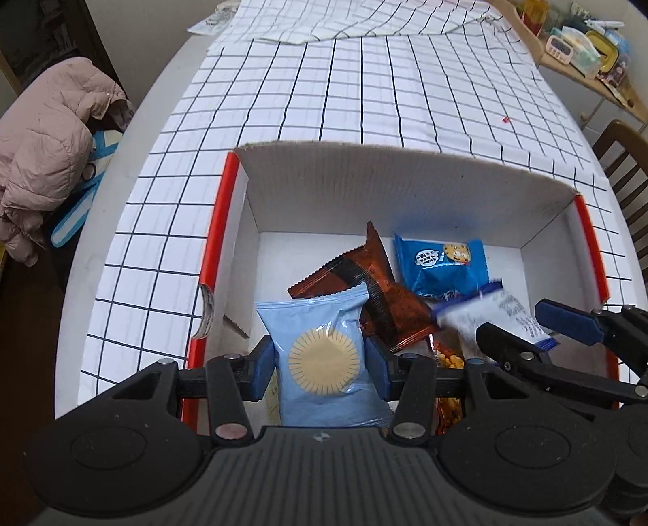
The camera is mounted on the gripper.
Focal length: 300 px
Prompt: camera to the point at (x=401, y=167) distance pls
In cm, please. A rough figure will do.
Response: approx. 19 cm

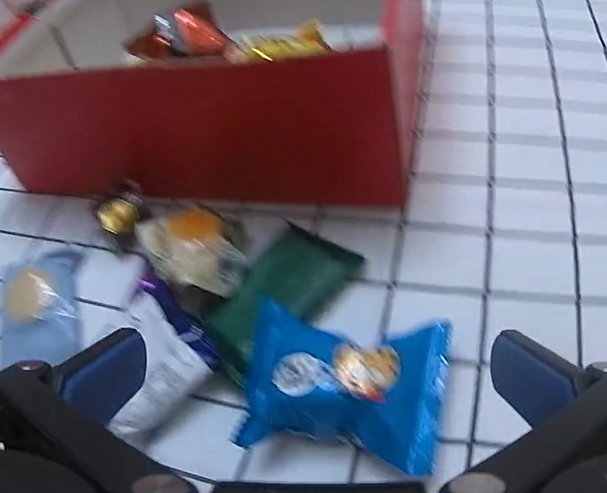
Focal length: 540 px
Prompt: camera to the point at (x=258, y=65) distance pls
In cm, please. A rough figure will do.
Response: approx. 22 cm

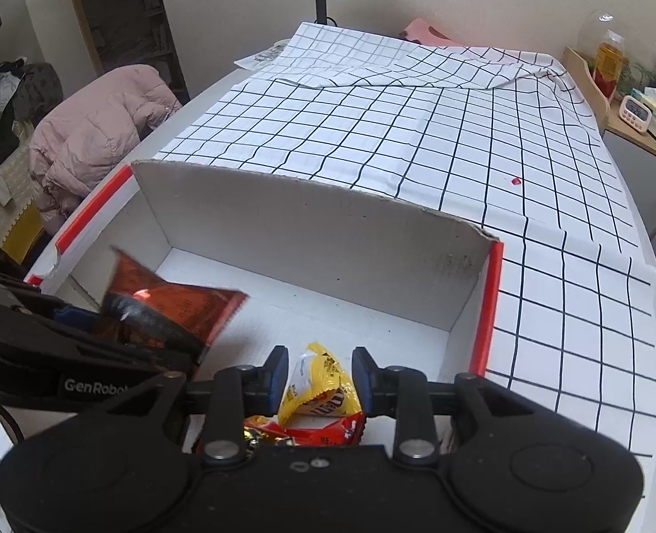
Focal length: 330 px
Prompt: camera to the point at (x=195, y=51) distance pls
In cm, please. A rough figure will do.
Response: approx. 93 cm

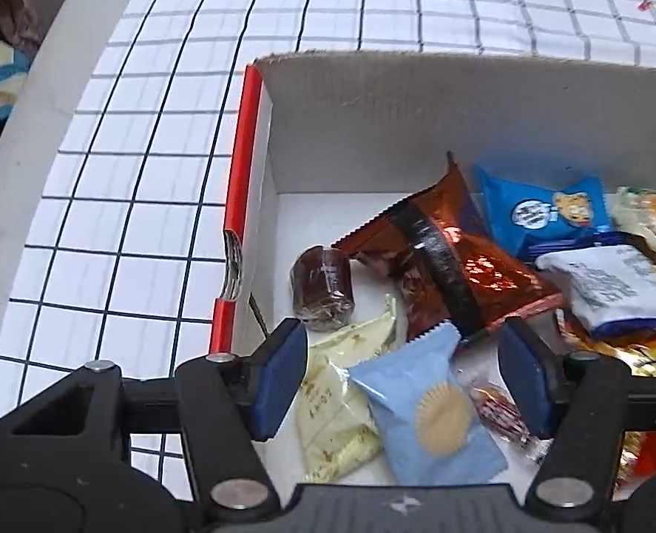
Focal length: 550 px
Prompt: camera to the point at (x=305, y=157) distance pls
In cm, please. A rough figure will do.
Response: approx. 31 cm

